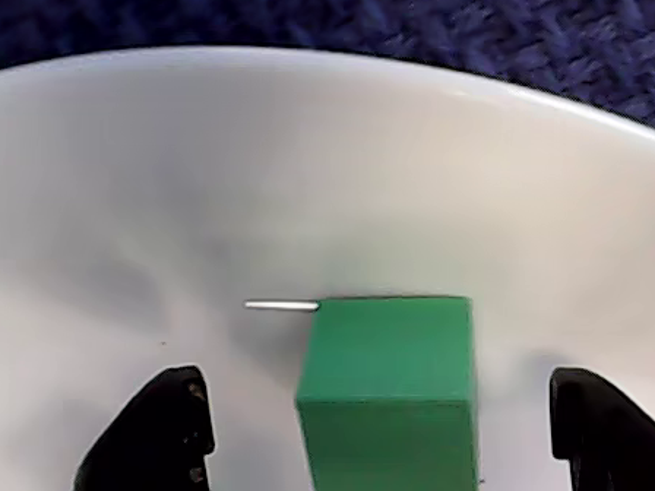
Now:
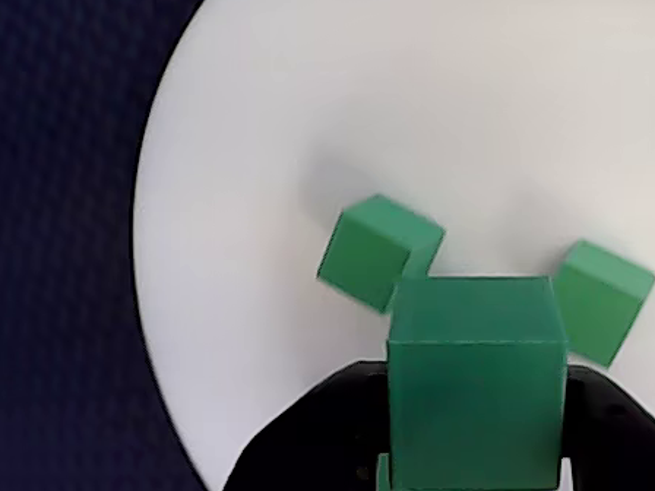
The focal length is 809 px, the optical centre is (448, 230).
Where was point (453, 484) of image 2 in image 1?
on the gripper
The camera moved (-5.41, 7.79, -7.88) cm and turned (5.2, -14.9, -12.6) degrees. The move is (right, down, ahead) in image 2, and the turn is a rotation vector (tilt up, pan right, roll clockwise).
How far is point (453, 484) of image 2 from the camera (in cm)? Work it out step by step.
In image 1: it moves with the camera, so can't triangulate
Depth ≈ 11.1 cm
